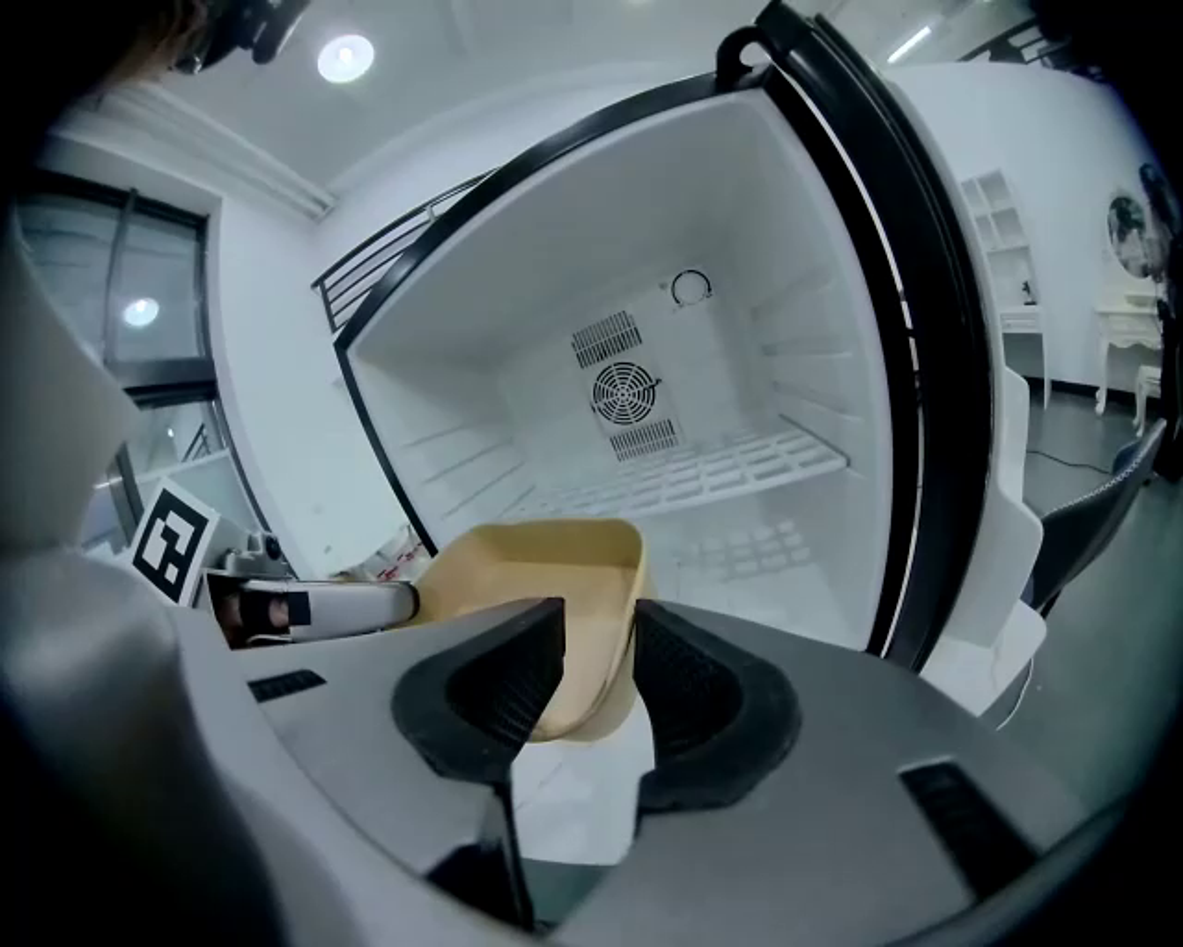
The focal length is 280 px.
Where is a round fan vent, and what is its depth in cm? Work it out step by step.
Position in the image: (625, 389)
Edges: (610, 421), (637, 366)
Apparent span = sqrt((637 - 610)^2 + (421 - 366)^2) = 61 px
True span: about 7.8 cm
Depth = focal length * true span / apparent span = 280 * 7.8 / 61 = 35.8 cm
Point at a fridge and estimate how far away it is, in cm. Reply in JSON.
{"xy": [712, 317], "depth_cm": 29.4}
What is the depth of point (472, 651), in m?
0.06
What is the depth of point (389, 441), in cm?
23.6
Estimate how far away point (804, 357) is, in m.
0.18
